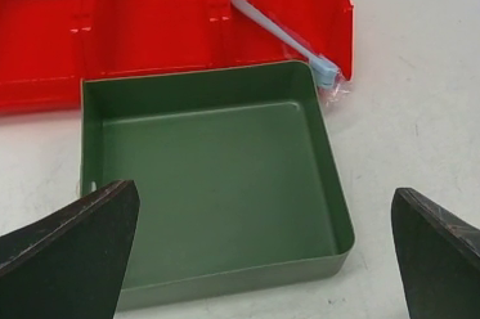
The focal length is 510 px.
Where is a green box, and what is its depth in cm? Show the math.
Pixel: (225, 154)
Edge pixels: (196, 72), (229, 292)
Apparent size = √((229 - 196)² + (292 - 72)²) = 222 px
Actual size ≈ 19.0 cm
Distance = focal length × actual size / apparent size = 510 × 19.0 / 222 = 43.6 cm
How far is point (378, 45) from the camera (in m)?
0.546
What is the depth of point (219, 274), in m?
0.349
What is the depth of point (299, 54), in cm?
47.4
